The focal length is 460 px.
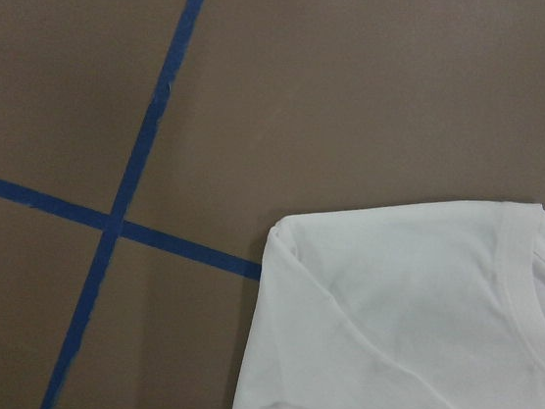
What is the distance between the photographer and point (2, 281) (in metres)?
0.26

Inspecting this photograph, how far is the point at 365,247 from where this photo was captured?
28.6 centimetres

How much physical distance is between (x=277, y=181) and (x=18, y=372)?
7.37 inches

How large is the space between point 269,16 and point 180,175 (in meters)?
0.12

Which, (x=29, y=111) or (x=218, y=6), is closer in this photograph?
(x=29, y=111)

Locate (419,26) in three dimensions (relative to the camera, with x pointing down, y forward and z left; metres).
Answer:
(-0.120, 0.310, -0.099)

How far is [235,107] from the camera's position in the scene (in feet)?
0.94

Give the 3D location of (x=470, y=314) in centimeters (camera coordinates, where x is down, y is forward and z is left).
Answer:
(7.2, 30.1, -12.9)

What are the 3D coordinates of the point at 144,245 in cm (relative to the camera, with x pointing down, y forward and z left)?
(2.5, 27.1, 7.7)

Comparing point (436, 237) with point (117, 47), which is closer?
point (117, 47)

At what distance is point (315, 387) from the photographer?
276mm

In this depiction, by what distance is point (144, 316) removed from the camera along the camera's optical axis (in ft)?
0.88

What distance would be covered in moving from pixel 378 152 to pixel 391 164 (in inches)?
0.45

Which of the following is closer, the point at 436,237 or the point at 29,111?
the point at 29,111

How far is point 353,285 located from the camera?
0.28 meters

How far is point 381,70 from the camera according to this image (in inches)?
11.96

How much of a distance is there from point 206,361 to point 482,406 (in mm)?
179

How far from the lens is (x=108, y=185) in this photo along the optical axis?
27.0 centimetres

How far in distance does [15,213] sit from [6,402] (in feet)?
0.35

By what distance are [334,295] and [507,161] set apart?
0.15 m

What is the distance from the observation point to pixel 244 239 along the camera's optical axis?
11.08 inches
